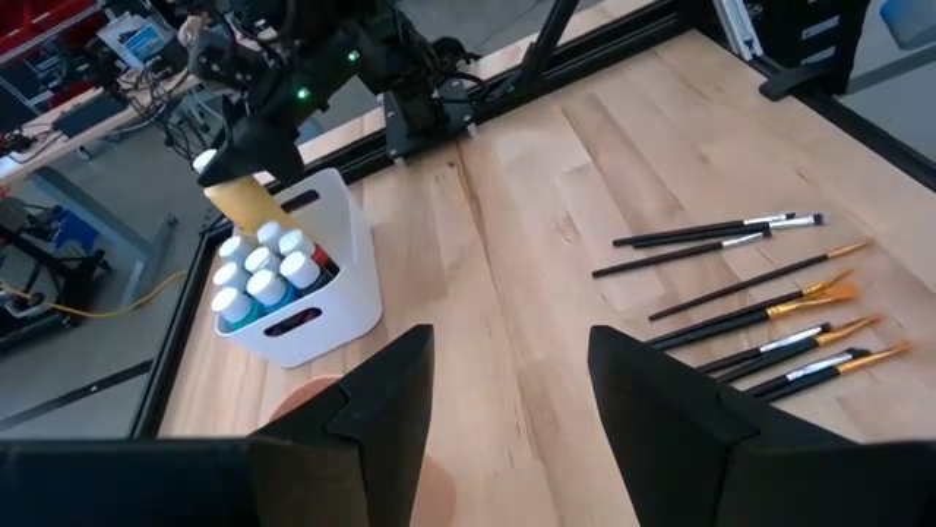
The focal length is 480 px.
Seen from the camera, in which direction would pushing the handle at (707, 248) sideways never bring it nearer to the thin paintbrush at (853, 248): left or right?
left
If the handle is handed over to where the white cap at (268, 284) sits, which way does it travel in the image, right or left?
left
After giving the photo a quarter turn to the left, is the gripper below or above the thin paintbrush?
below
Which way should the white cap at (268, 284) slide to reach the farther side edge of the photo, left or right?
right
